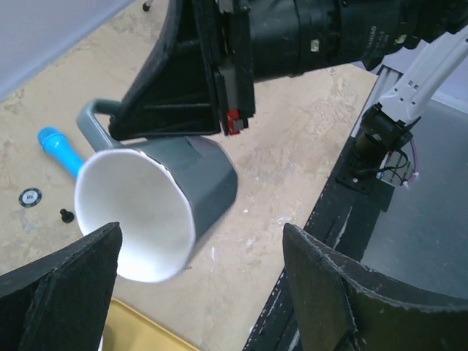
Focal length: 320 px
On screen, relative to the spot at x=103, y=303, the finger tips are higher.
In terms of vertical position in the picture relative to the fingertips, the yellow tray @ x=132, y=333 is further down.
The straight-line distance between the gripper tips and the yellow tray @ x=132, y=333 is 16.3in.
